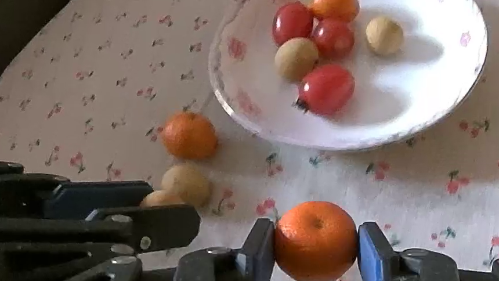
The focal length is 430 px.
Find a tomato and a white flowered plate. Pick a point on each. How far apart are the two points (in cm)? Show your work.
Tomato: pixel (327, 87), depth ≈ 26.3 cm
White flowered plate: pixel (404, 92), depth ≈ 27.7 cm
Gap across the image ≈ 5.1 cm
Depth gap = 27.7 - 26.3 = 1.4 cm
Total distance = √(gap across the image² + depth gap²) = √(5.1² + 1.4²) = 5.3 cm
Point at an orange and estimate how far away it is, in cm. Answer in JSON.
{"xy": [314, 236], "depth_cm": 13.9}
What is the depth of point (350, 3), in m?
0.304
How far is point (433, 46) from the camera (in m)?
0.293
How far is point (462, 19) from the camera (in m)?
0.280
